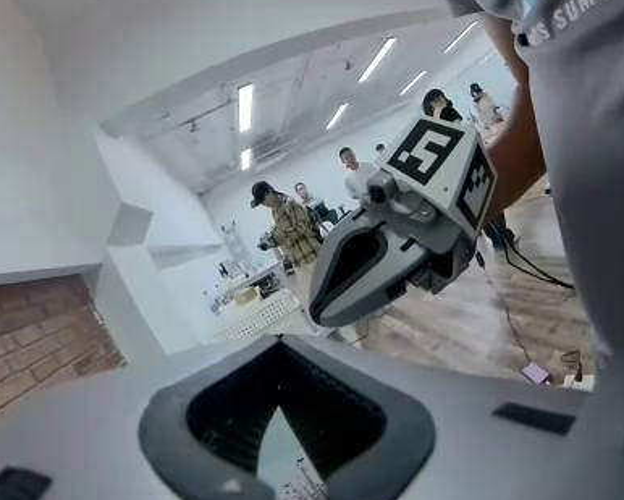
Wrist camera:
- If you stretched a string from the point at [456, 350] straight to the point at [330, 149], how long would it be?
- roughly 4.52 m
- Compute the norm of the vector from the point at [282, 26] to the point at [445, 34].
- roughly 4.47 m
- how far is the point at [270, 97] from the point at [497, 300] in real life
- roughly 3.92 m
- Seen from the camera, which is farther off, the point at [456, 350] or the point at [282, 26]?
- the point at [456, 350]
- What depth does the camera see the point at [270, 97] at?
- roughly 3.43 m
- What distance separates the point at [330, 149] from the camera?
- roughly 5.01 m
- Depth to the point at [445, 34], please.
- roughly 3.42 m
